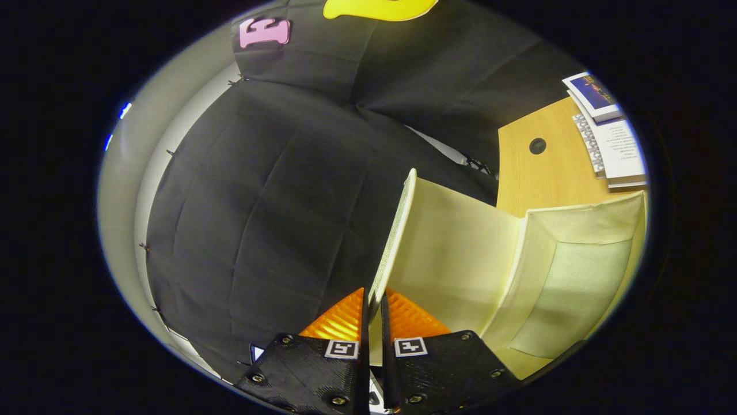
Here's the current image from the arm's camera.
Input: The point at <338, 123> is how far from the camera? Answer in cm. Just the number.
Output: 69.1
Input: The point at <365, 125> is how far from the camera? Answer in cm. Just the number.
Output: 71.0
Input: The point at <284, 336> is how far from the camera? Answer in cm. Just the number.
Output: 6.2
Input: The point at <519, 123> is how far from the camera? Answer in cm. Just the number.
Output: 38.8
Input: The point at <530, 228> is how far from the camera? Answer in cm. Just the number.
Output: 17.6
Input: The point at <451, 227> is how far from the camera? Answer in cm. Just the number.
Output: 17.7
